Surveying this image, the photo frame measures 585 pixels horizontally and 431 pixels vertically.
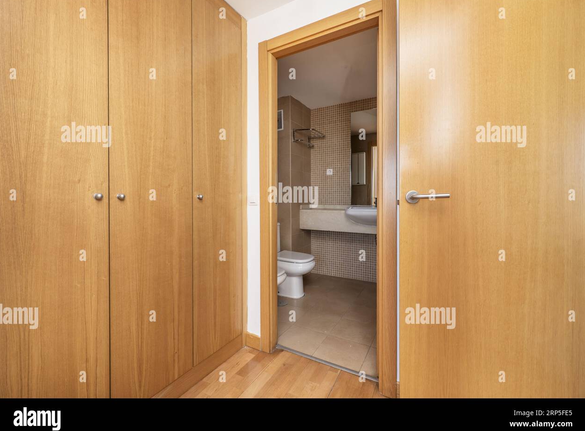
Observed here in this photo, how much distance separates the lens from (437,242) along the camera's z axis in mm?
1066

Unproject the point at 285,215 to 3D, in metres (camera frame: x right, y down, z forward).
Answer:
(-0.08, 0.00, 3.06)

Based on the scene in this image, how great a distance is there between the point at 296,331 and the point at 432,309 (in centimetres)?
114

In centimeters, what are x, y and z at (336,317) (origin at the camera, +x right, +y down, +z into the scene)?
(39, 89, 216)

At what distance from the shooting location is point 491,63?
993mm

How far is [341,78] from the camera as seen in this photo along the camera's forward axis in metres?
2.59

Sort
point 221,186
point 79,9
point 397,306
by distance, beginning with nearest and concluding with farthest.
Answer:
point 79,9 → point 397,306 → point 221,186

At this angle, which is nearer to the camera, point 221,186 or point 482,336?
point 482,336

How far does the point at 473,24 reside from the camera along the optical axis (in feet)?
3.31

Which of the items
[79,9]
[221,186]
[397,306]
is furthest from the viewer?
[221,186]

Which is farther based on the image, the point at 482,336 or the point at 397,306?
the point at 397,306

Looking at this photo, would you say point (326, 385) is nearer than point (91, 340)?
No

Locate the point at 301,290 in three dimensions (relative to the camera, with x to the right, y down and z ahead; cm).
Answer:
(9, 80, 262)

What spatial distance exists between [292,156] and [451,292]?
2.35 meters

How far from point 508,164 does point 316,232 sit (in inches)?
101

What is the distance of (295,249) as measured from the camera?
10.3 feet

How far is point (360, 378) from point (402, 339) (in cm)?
47

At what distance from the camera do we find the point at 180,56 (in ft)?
4.21

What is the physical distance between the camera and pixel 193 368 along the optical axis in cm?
135

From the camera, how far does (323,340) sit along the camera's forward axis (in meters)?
1.79

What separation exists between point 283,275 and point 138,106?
1.64m

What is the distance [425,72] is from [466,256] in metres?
0.81

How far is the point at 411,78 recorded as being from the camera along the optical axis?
1.10 meters
